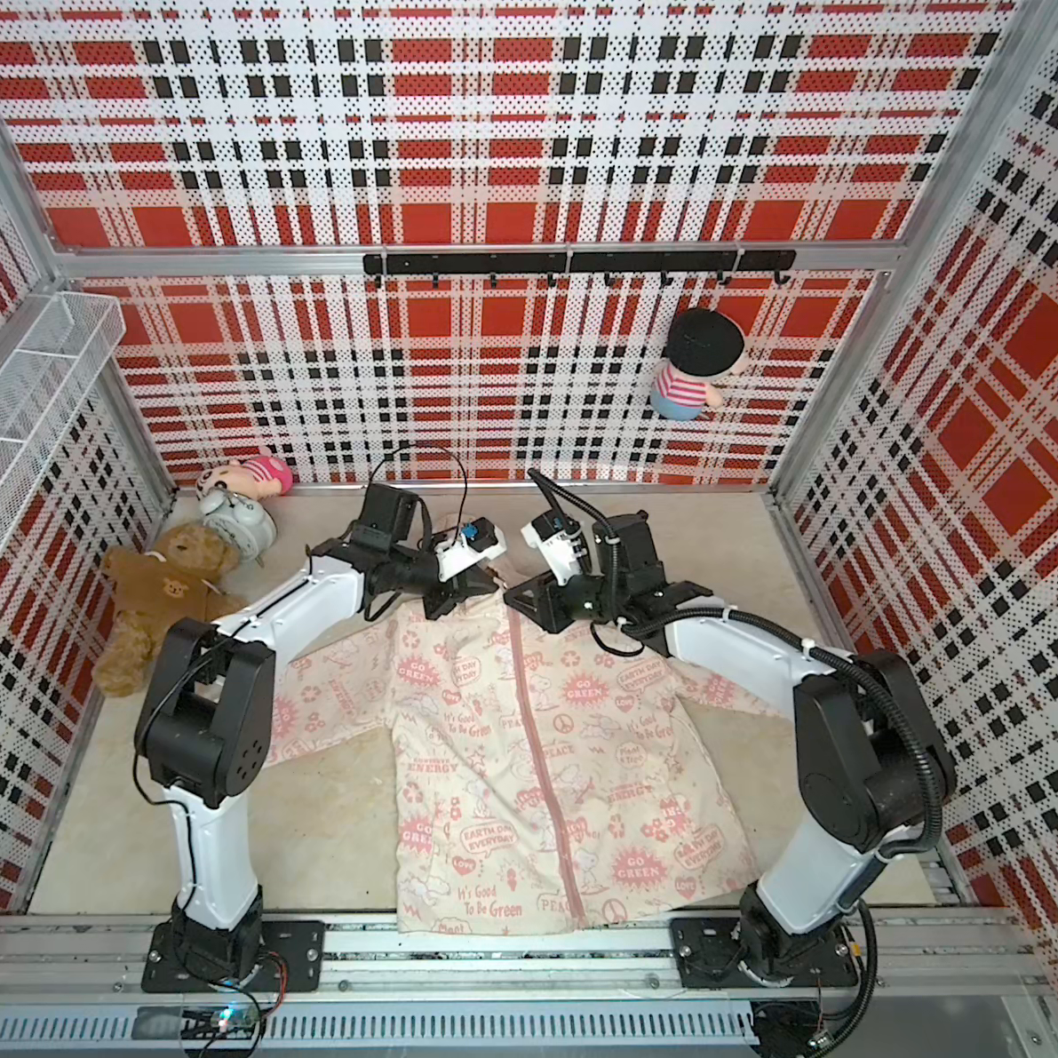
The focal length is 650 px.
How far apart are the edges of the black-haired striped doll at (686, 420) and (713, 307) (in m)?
0.165
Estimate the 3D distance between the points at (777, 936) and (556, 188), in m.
0.907
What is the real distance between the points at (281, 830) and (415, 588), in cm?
36.2
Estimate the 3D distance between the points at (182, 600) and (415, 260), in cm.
60.8
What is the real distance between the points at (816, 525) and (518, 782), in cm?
73.6
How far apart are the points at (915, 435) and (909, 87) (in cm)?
43.3
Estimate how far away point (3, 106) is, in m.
0.783
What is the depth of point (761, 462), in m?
1.238
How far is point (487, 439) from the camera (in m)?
1.226
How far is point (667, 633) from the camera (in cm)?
66.7
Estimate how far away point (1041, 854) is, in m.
0.738
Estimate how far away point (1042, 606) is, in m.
0.734
